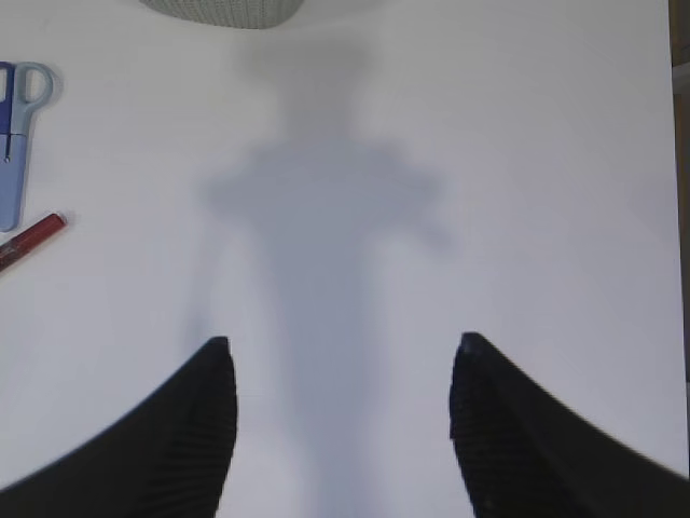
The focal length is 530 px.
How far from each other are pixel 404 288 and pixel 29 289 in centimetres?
26.7

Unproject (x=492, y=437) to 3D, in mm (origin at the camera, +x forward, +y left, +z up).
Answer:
(94, -26, -35)

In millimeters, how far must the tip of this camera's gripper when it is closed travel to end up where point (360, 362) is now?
278

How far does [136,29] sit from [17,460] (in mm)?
316

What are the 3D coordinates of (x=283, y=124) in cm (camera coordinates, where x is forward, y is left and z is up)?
(40.8, 4.9, 8.8)

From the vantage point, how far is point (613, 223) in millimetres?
427

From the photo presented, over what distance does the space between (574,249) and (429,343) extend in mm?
138

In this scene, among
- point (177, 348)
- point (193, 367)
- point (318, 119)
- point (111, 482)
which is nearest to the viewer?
point (111, 482)

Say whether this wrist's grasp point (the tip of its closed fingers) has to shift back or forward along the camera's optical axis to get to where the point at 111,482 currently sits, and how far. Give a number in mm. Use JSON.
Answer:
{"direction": "back", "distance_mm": 54}

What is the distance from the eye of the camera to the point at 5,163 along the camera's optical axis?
376 millimetres

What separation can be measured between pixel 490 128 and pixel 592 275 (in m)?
0.14

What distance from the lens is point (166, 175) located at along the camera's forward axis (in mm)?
393

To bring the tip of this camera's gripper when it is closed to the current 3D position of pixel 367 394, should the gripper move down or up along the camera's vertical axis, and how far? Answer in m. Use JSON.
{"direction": "down", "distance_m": 0.089}

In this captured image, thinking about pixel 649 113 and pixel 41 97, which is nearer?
pixel 41 97

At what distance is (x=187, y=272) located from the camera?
0.39 meters

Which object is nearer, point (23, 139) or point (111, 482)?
point (111, 482)

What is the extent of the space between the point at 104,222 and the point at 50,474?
345 mm

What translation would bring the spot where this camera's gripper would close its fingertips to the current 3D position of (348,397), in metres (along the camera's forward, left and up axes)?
(0.266, -0.002, -0.091)

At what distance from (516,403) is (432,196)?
0.33 m

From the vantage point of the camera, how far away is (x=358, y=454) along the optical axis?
1.255 feet

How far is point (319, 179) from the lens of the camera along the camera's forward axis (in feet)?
1.33

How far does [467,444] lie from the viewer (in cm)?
10.8

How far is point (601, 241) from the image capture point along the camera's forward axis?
1.390 feet

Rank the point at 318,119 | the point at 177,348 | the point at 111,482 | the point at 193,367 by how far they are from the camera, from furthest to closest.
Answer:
the point at 318,119, the point at 177,348, the point at 193,367, the point at 111,482

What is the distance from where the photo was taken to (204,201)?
39.4 cm

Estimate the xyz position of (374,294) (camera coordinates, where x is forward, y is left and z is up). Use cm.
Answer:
(39.9, -2.1, -4.2)

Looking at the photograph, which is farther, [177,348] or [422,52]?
[422,52]
